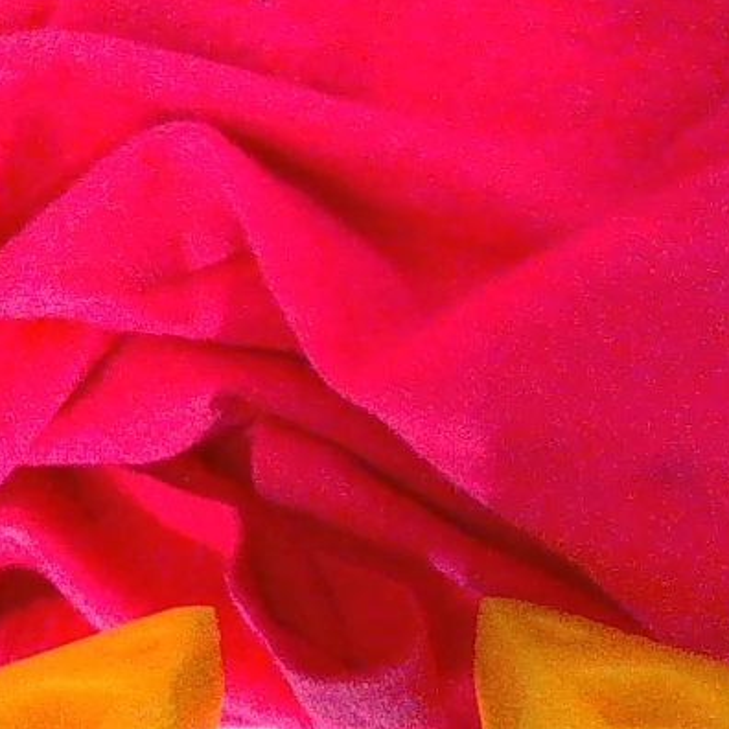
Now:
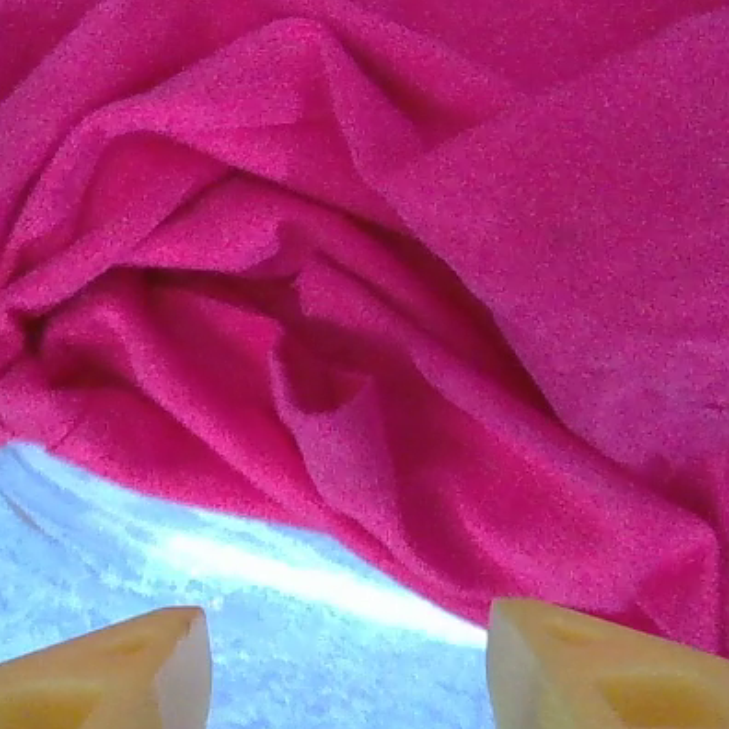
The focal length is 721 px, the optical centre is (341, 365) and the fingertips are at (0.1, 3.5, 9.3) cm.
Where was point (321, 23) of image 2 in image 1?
[214, 123]
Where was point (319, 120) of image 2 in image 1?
[236, 258]
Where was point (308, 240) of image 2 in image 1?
[255, 405]
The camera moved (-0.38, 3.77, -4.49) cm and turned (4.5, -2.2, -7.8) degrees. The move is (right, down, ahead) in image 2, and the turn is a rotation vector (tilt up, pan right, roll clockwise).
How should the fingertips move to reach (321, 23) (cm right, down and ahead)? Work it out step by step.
Same point in image 1: (214, 123)
Lens distortion: small
Corrected for the turn = (214, 123) rotated by (-4.5, 2.2, 7.8) degrees = (274, 173)
Shift in y = 173 - 23 = 150 px
Pixels from centre = 173 - 365 = -192 px
Depth = (focal length * move down - pixels from centre * move ahead) / shift = (721 * 3.77 - (-192) * (-4.49)) / 150 = (2718.17 - 862.08) / 150 = 1856.09 / 150 = 12.4 cm
Right of the camera = (x - centre x) * depth / focal length = (321 - 341) * 12.4 / 721 = -0.3 cm
Down from the camera = (y - centre y) * depth / focal length = (23 - 365) * 12.4 / 721 = -5.9 cm
Offset = (right, down, depth) - fingertips = (-0.3, -5.9, 12.4) - (0.1, 3.5, 9.3) = (-0.4, -9.4, 3.1) cm
Would the fingertips close on that exact spot? no
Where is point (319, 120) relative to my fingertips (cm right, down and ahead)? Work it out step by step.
Same point in image 1: (236, 258)
Lens distortion: small
Corrected for the turn = (236, 258) rotated by (-4.5, 2.2, 7.8) degrees = (276, 304)
Shift in y = 304 - 120 = 184 px
Pixels from centre = 304 - 365 = -61 px
Depth = (focal length * move down - pixels from centre * move ahead) / shift = (721 * 3.77 - (-61) * (-4.49)) / 184 = (2718.17 - 273.89) / 184 = 2444.28 / 184 = 13.3 cm
Right of the camera = (x - centre x) * depth / focal length = (319 - 341) * 13.3 / 721 = -0.4 cm
Down from the camera = (y - centre y) * depth / focal length = (120 - 365) * 13.3 / 721 = -4.5 cm
Offset = (right, down, depth) - fingertips = (-0.4, -4.5, 13.3) - (0.1, 3.5, 9.3) = (-0.5, -8.0, 4.0) cm
Would the fingertips close on that exact spot? no
